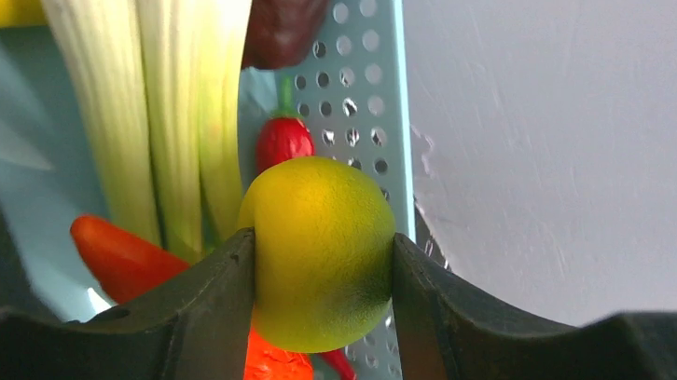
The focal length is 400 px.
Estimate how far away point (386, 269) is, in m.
0.135
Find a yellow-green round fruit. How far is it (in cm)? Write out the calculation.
Location: (315, 209)
Edge pixels: (307, 157), (334, 348)
Apparent span = sqrt((334 - 307)**2 + (348 - 157)**2) = 193 px
Actual span ~ 6.6 cm
Depth = focal length * actual span / apparent span = 400 * 6.6 / 193 = 13.7 cm
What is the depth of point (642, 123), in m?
0.209
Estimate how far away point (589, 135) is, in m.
0.230
